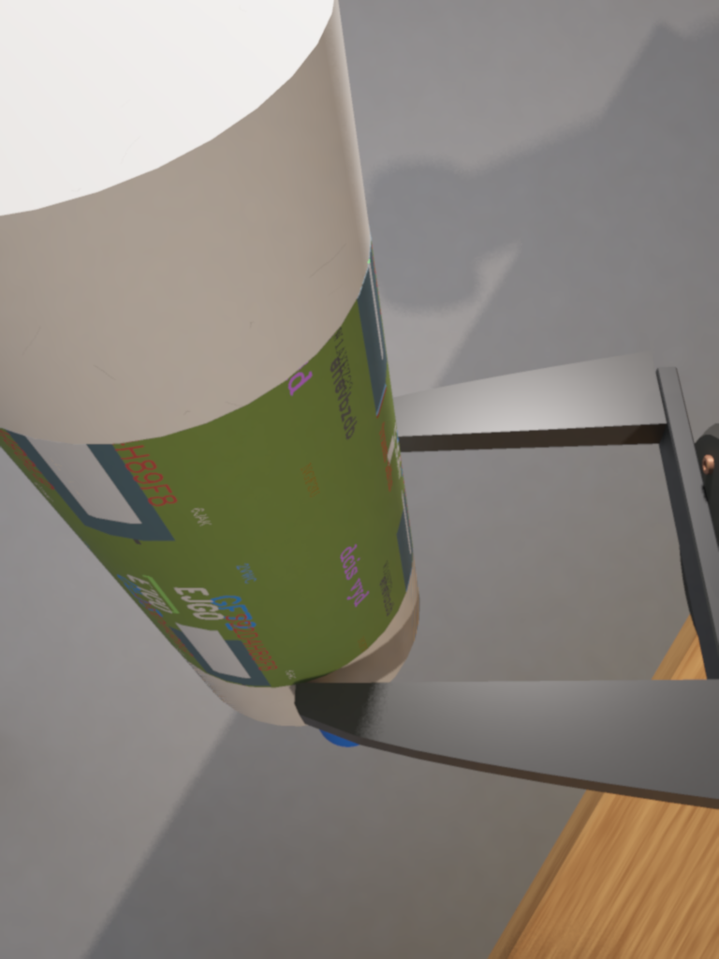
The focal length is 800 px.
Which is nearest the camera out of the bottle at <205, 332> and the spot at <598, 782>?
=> The bottle at <205, 332>
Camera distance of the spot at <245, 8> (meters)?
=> Roughly 0.099 m
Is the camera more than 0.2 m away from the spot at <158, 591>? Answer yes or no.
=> No
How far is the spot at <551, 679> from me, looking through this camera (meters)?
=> Roughly 1.386 m
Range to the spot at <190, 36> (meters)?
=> Roughly 0.097 m
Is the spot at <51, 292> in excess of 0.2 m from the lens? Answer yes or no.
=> No
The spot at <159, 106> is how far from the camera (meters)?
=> Roughly 0.090 m
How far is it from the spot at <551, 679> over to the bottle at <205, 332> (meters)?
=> Roughly 1.380 m
